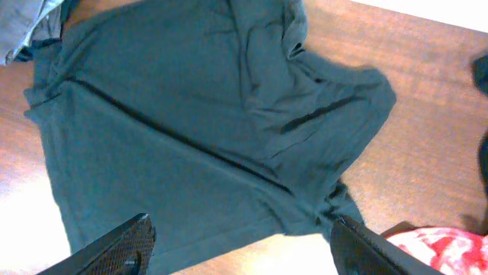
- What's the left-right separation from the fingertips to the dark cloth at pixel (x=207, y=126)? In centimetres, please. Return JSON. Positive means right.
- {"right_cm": -6.3}
